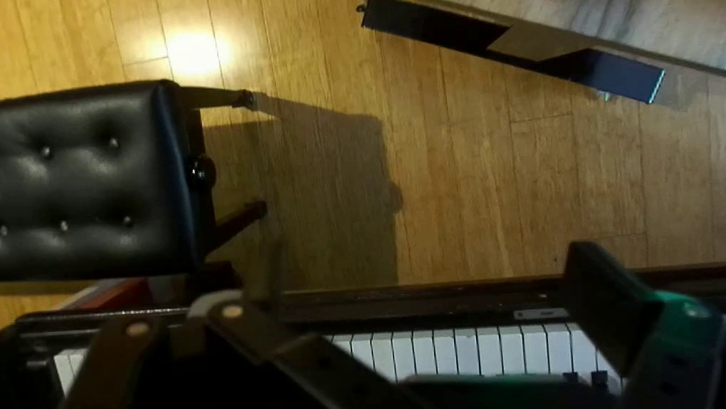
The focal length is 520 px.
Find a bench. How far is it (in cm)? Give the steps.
Position in the image: (64, 184)
Opposite edges: (52, 92), (58, 280)
Size in the image = √((58 - 52)² + (280 - 92)²) = 188 px
Real size ≈ 36.3 cm
Depth = focal length × real size / size in the image = 520 × 36.3 / 188 = 100.4 cm
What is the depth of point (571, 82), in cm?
118.0
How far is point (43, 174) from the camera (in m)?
0.986
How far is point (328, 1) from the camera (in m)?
1.275
